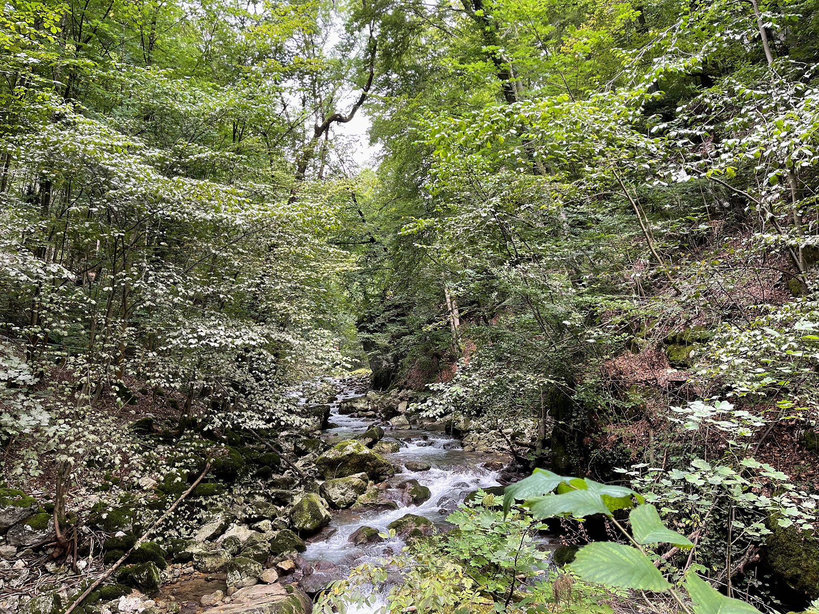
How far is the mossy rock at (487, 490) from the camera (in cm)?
327.7
